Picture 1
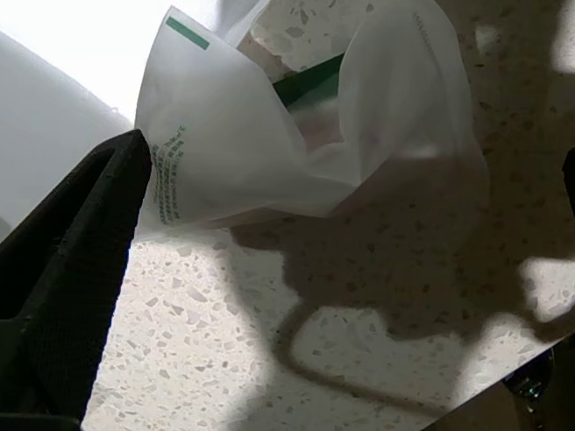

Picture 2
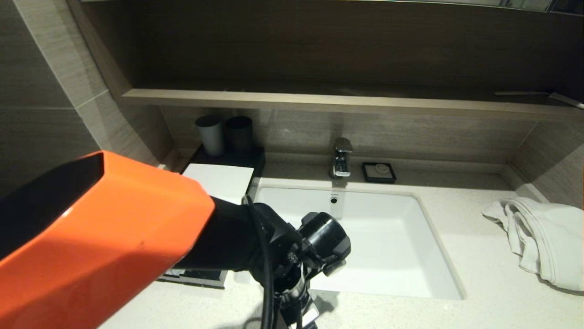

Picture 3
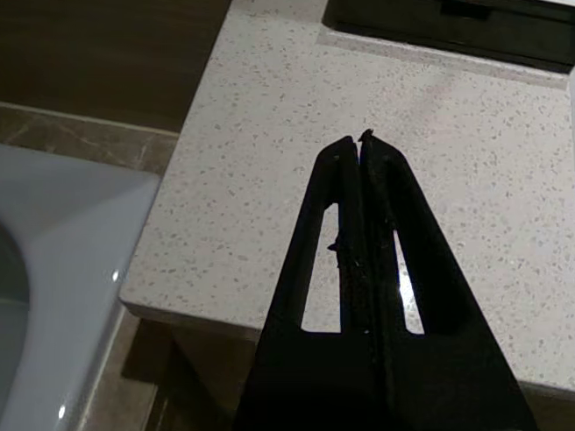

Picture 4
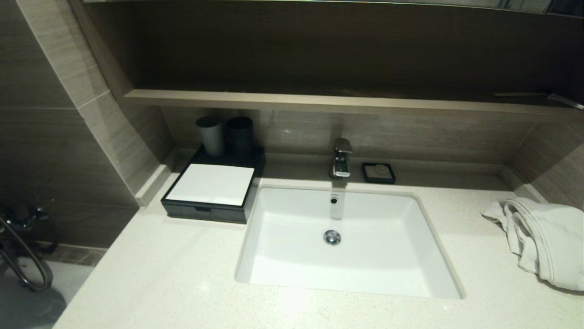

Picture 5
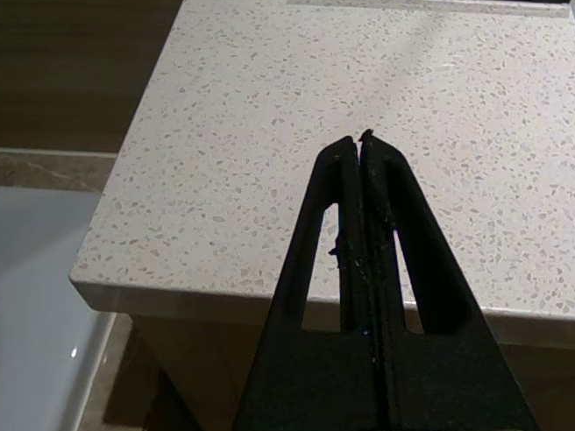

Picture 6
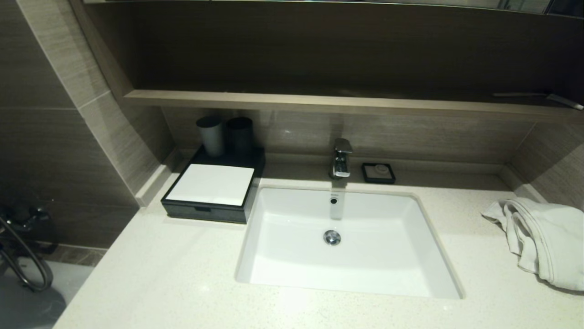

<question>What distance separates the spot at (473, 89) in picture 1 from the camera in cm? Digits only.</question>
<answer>13.3</answer>
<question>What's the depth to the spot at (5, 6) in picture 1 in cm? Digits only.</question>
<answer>27.1</answer>
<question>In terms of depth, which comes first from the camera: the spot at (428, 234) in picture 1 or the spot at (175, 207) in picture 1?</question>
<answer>spot at (175, 207) in picture 1</answer>
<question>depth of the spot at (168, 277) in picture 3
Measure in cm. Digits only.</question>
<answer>40.7</answer>
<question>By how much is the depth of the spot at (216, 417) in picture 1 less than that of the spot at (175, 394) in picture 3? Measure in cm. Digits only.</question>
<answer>42.7</answer>
